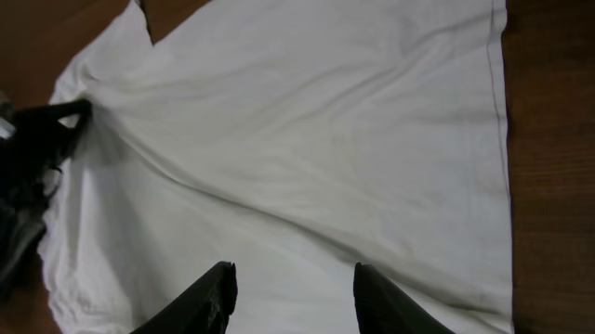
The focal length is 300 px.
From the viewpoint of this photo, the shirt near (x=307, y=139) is 317 millimetres away.
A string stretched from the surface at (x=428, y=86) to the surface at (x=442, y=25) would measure 56 millimetres.
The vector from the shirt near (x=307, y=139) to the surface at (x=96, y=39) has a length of 432 millimetres.
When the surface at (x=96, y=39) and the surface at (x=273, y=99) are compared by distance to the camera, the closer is the surface at (x=273, y=99).
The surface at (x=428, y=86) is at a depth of 269 millimetres.
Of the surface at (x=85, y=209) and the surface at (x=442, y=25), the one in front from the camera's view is the surface at (x=442, y=25).
